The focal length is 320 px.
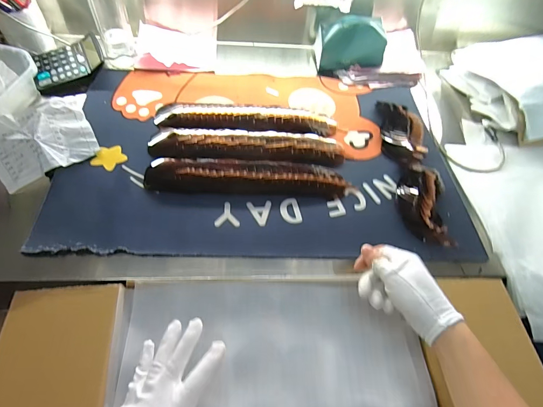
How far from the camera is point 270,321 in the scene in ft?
1.44

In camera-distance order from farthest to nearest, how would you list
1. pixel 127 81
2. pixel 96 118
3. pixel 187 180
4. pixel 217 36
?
1. pixel 217 36
2. pixel 127 81
3. pixel 96 118
4. pixel 187 180

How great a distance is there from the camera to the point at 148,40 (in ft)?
2.27

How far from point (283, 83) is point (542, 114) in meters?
0.50

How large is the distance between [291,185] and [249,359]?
0.27 metres

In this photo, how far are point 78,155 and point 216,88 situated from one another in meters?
0.30

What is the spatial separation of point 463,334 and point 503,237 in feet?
0.89

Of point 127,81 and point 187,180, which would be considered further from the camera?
point 127,81

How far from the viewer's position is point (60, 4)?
0.73 meters

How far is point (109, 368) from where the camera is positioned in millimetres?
372

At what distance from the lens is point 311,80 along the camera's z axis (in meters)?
0.70

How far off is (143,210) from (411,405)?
45.3cm

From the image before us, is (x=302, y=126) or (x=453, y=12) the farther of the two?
(x=453, y=12)

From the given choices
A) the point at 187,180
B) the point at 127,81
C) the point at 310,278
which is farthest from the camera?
the point at 127,81

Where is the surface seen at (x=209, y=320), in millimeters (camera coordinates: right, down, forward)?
(-84, 157, 423)

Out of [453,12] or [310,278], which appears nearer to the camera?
[310,278]

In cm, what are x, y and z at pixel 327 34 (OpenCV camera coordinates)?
(12.0, -36.6, 70.2)

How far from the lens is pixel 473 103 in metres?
0.73

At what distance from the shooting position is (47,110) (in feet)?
1.68

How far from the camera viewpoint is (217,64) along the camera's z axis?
2.352 feet

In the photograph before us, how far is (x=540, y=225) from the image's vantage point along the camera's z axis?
0.56 m

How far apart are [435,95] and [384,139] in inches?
12.25

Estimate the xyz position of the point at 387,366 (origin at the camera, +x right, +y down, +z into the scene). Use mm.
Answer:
(152, 218, 437)
